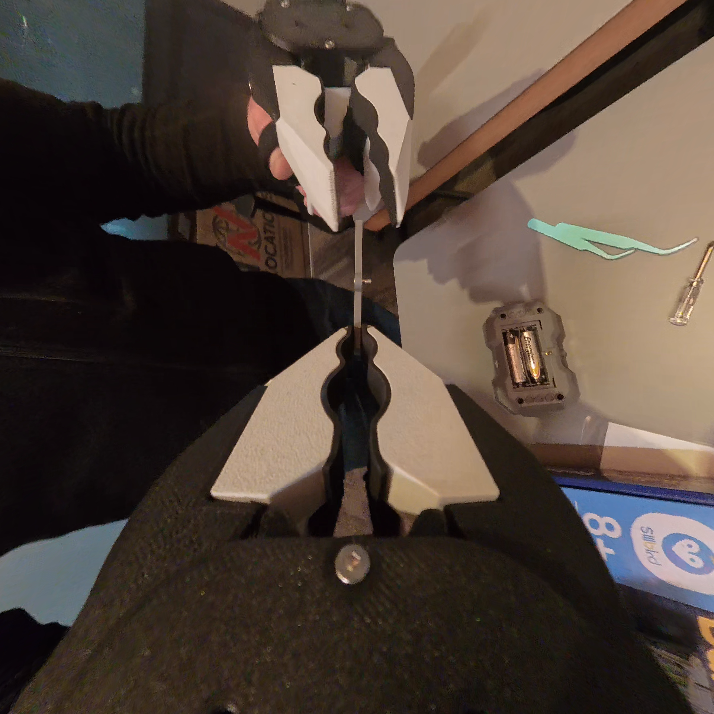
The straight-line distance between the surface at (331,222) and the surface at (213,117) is 23.7 cm.
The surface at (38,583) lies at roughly 130.0 cm from the camera.
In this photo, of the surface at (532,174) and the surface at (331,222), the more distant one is the surface at (532,174).
